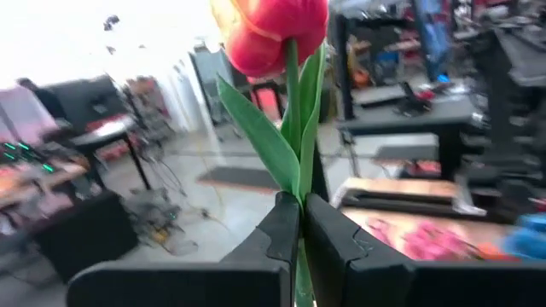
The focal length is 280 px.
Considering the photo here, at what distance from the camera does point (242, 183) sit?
3316 mm

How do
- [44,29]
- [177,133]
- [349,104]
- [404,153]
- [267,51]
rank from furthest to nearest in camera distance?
[177,133] > [44,29] > [404,153] > [349,104] > [267,51]

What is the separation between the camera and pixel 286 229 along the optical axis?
0.073 m

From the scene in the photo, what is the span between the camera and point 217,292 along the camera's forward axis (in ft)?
0.117

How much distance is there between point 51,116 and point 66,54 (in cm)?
128.5

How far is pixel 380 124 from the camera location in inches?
39.49

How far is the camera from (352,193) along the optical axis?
0.844 metres

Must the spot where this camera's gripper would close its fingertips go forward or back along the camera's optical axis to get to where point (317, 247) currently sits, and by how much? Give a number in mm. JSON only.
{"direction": "back", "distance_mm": 29}

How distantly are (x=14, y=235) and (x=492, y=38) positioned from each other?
3040 millimetres

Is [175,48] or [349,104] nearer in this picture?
[349,104]

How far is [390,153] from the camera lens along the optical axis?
9.794 ft

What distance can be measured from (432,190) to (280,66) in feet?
2.605

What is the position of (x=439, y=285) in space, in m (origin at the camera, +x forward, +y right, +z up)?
(0.035, 0.021, -0.017)

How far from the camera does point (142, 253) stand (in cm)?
244.2

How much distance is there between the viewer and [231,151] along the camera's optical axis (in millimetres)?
4562

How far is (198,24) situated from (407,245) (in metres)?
5.212

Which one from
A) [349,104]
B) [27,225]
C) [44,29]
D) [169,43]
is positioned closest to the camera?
[349,104]

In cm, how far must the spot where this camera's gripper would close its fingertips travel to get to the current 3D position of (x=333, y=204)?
74.0

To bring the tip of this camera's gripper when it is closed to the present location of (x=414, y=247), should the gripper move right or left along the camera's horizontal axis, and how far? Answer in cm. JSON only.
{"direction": "right", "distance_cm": 27.3}

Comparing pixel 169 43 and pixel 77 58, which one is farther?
pixel 169 43

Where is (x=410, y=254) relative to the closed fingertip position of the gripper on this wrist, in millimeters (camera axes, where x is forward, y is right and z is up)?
(464, 272, -187)

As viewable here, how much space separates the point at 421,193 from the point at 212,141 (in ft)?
16.056

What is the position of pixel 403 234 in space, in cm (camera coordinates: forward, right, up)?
(64.8, 30.3, -18.4)

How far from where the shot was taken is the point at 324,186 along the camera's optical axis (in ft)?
5.804

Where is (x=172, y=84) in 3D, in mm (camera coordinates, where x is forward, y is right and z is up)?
(4798, -1790, 1243)

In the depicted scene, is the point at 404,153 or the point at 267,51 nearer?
the point at 267,51

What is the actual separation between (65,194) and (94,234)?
0.712 meters
